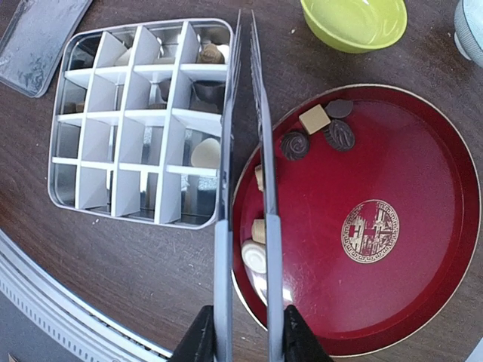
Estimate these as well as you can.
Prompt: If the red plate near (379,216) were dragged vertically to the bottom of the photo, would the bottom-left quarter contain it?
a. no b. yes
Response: a

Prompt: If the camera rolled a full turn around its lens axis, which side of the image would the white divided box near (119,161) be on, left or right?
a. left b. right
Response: a

